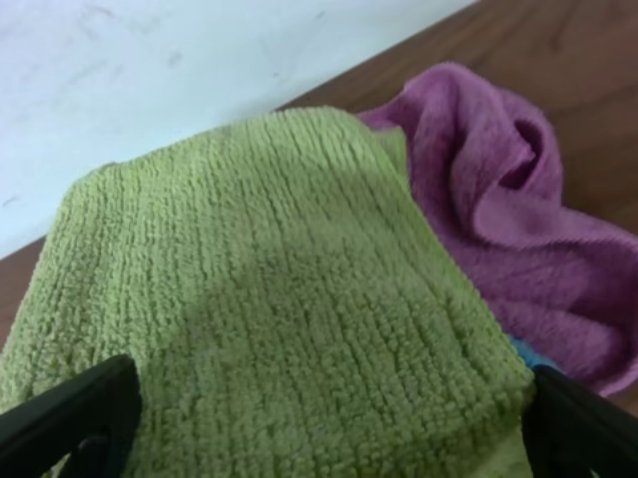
Locate a purple cloth and estimate the distance from the camera (mm). It may not be in the frame, in which case answer skip.
(531, 225), 170 mm
